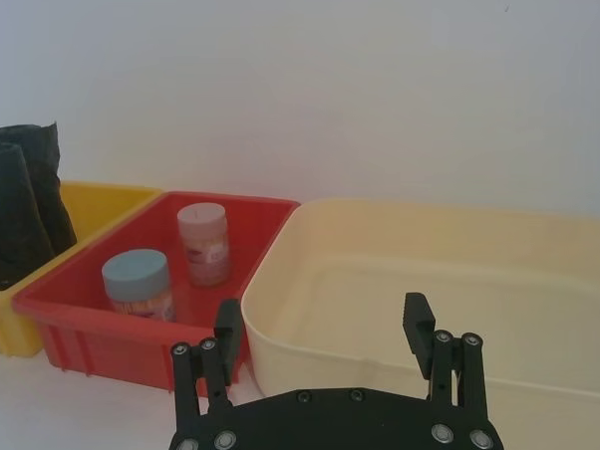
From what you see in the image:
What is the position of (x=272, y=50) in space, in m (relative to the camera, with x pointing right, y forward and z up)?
(-0.032, 0.450, 0.203)

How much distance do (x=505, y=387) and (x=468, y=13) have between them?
35.4 cm

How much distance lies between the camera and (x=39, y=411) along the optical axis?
29.8cm

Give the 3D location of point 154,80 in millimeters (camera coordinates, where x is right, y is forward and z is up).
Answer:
(-188, 505, 188)

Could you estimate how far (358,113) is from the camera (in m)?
0.46

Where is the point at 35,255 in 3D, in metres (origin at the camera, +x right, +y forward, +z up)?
(-0.253, 0.375, -0.029)

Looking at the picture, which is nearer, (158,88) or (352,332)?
(352,332)

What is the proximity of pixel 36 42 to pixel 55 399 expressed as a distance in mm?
469

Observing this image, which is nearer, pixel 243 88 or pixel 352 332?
pixel 352 332

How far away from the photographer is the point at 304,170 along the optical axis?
0.51 meters

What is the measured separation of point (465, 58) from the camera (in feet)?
1.32

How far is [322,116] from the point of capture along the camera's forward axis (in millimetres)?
470

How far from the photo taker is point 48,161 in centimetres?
39.4

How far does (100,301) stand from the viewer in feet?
1.26

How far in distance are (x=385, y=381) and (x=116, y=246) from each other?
313mm

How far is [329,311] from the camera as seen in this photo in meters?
0.38

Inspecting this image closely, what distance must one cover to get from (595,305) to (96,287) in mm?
482

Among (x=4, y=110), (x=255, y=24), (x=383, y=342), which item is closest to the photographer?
(x=383, y=342)

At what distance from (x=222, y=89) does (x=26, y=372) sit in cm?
35.9

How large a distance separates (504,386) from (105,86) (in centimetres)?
56.3

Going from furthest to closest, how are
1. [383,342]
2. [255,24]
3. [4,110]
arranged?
[4,110] > [255,24] > [383,342]

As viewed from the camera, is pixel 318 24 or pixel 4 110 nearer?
pixel 318 24

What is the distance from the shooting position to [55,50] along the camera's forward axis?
521mm
